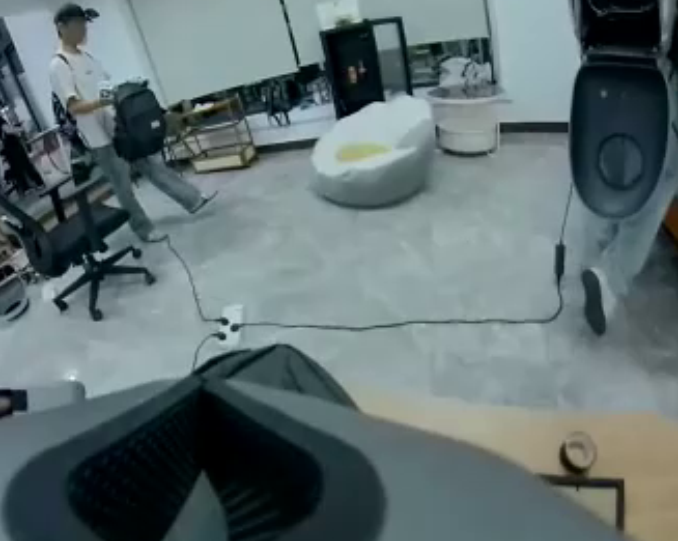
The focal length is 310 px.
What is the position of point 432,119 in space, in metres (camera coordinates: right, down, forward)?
(0.586, -0.849, 1.804)

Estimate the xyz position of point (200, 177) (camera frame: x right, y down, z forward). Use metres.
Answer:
(-1.304, -0.910, 2.745)

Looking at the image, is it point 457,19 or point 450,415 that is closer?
point 450,415

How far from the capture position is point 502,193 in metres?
1.861

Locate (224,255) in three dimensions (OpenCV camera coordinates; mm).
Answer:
(-622, -74, 1671)

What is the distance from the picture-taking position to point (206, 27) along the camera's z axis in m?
2.378

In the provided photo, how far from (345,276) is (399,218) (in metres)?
0.530

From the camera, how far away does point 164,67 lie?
2650 mm

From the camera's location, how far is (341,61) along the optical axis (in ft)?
7.145

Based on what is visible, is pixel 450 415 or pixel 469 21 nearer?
pixel 450 415

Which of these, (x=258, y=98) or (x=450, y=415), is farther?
(x=258, y=98)

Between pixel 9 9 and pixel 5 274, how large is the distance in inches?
123.47

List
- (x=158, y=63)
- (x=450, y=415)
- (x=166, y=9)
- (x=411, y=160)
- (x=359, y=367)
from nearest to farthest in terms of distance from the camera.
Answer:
(x=450, y=415) → (x=359, y=367) → (x=411, y=160) → (x=166, y=9) → (x=158, y=63)

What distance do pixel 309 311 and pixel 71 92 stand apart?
68.14 inches

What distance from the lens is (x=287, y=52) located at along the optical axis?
8.329 ft

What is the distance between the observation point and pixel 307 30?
2391mm

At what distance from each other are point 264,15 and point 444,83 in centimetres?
169.8

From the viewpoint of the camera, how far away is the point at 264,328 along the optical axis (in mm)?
1263

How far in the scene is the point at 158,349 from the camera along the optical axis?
1.178m

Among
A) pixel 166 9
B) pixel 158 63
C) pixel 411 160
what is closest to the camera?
pixel 411 160

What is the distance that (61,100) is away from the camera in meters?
1.121

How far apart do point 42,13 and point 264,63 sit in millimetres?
3131

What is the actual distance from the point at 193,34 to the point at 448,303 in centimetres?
326.1
